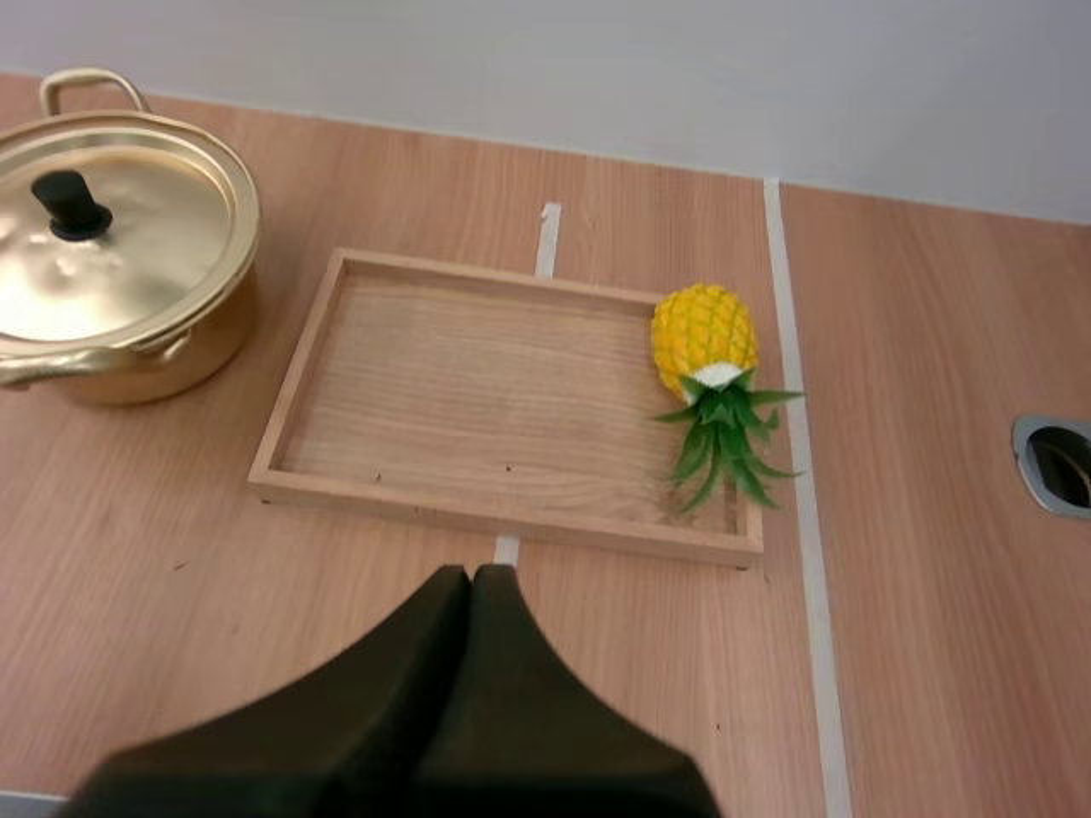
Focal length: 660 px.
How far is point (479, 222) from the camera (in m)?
0.46
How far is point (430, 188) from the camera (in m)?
0.47
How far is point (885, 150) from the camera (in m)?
0.48
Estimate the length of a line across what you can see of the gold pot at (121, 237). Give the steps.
True size ≈ 18.6 cm
Edge pixels: (131, 84), (131, 404)
Size in pixels = 404 - 84 = 320 px
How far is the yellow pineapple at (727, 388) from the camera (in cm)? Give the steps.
True size ≈ 10.8 cm
Edge pixels: (719, 285), (734, 478)
Size in pixels = √((734 - 719)² + (478 - 285)²) = 194 px
Depth = focal length · true size / size in pixels = 660 · 10.8 / 194 = 36.7 cm
